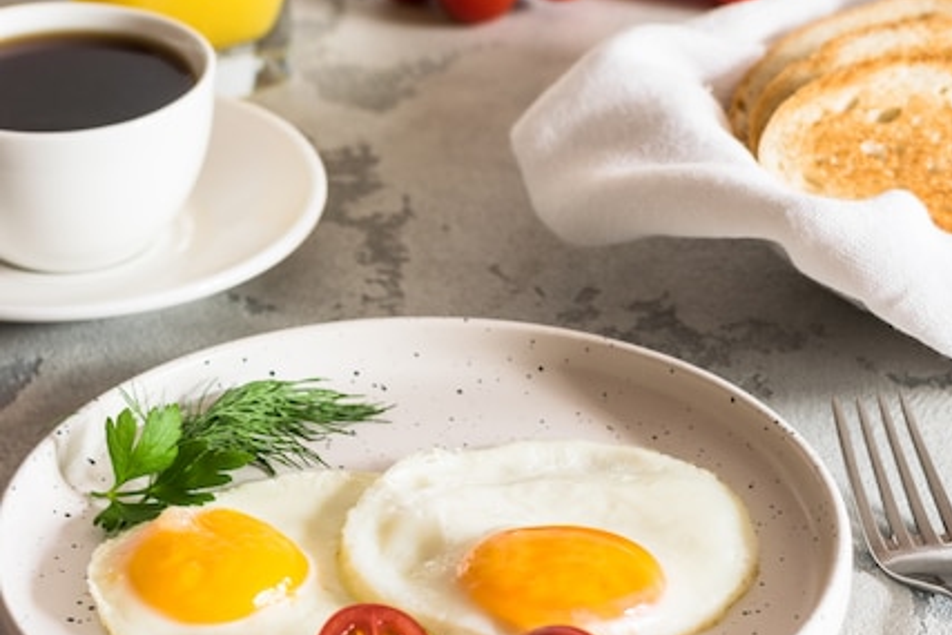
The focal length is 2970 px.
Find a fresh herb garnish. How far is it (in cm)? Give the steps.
Position in the image: (217, 444)
Opposite edges: (94, 493), (384, 406)
Apparent size = √((384 − 94)² + (493 − 406)²) = 303 px
Real size ≈ 7.9 cm
Depth = focal length × real size ÷ apparent size = 2970 × 7.9 ÷ 303 = 77.4 cm
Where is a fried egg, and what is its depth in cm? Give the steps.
Position in the image: (551, 544)
Opposite edges: (342, 535), (756, 549)
Apparent size = √((756 − 342)² + (549 − 535)²) = 414 px
Real size ≈ 10.2 cm
Depth = focal length × real size ÷ apparent size = 2970 × 10.2 ÷ 414 = 73.2 cm
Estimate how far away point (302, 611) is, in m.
0.710
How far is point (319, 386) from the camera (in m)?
0.822
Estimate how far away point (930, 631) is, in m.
0.751
